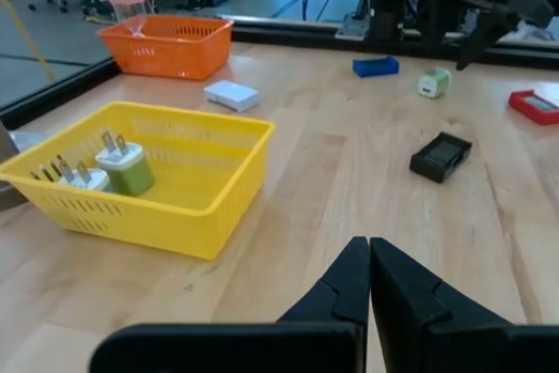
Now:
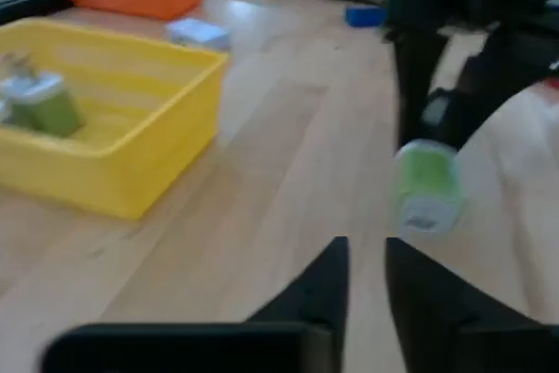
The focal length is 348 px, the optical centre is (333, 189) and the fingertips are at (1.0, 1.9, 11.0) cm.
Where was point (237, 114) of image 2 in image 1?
[275, 166]
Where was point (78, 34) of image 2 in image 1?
[154, 111]
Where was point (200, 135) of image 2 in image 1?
[254, 188]
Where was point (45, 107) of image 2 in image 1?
[130, 171]
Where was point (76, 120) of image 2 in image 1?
[150, 179]
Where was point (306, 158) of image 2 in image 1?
[336, 202]
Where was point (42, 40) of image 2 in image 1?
[124, 117]
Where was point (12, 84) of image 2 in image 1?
[107, 155]
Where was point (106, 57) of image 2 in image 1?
[174, 127]
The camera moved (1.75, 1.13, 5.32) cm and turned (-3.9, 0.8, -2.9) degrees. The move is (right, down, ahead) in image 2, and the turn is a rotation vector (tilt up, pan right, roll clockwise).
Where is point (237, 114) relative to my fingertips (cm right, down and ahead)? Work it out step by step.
Match in image 1: (275, 166)
Lens distortion: small
Corrected for the turn = (275, 166) rotated by (3.9, -0.8, 2.9) degrees = (271, 139)
Disparity in x = 271 - 237 = 34 px
Pixels from centre = 271 - 333 = -62 px
Depth = (focal length · move right - pixels from centre · move ahead) / disparity = (348 · 1.75 - (-62) · 5.32) / 34 = (609 - (-329.84)) / 34 = 938.84 / 34 = 27.6 cm
Right of the camera = (x - centre x) · depth / focal length = (237 - 333) · 27.6 / 348 = -7.6 cm
Down from the camera = (y - centre y) · depth / focal length = (114 - 189) · 27.6 / 348 = -5.9 cm
From the fingertips = (right, down, depth) - fingertips = (-7.6, -5.9, 27.6) - (1.0, 1.9, 11.0) = (-8.6, -7.8, 16.6) cm
Between the fingers? no
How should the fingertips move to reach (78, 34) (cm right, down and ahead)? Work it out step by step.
Match in image 1: (154, 111)
Lens distortion: small
Corrected for the turn = (154, 111) rotated by (3.9, -0.8, 2.9) degrees = (149, 76)
Disparity in x = 149 - 78 = 71 px
Pixels from centre = 149 - 333 = -184 px
Depth = (focal length · move right - pixels from centre · move ahead) / disparity = (348 · 1.75 - (-184) · 5.32) / 71 = (609 - (-978.88)) / 71 = 1587.88 / 71 = 22.4 cm
Right of the camera ≈ -16.7 cm
Down from the camera ≈ -10.1 cm
From the fingertips = (right, down, depth) - fingertips = (-16.7, -10.1, 22.4) - (1.0, 1.9, 11.0) = (-17.7, -12.0, 11.4) cm
Between the fingers? no
